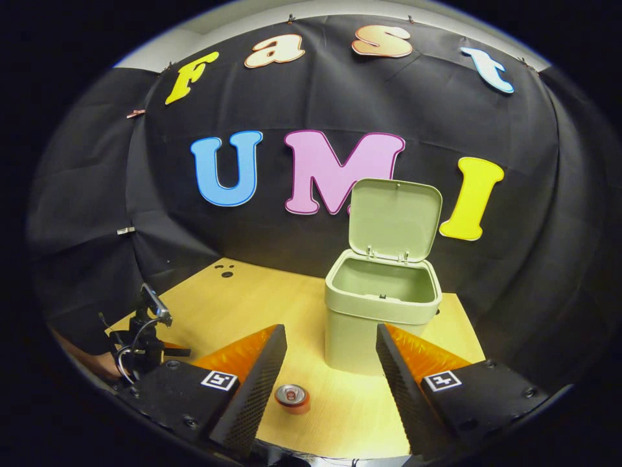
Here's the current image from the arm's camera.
Say whether the spot at pixel x=156, y=243 sits closer to the lens than the spot at pixel x=360, y=263 does. Answer yes or no.
Answer:
No
What's the camera's distance to the spot at pixel x=241, y=143 (m)?
Answer:
0.607 metres
What's the range from the camera to the spot at pixel x=365, y=227 (m)?
Answer:
0.454 metres
Depth difference? the spot at pixel x=477, y=310 vs. the spot at pixel x=464, y=133. [m]
Answer:
0.217 metres
Not the pixel distance, the real one: how far is the spot at pixel x=360, y=263 from the spot at pixel x=186, y=341 (m)?
Answer:
0.546 metres
